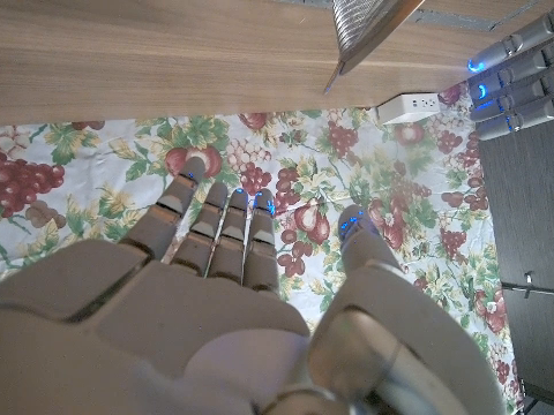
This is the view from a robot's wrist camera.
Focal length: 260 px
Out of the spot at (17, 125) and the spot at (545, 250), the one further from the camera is the spot at (545, 250).
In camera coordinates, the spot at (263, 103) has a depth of 480 mm.
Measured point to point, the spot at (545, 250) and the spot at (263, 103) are 1851 mm apart.
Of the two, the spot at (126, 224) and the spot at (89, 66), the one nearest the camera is the spot at (89, 66).
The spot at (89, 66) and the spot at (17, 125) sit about 177 mm from each other.
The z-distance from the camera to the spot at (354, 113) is 638 mm.
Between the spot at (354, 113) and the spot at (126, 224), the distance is 540 mm.
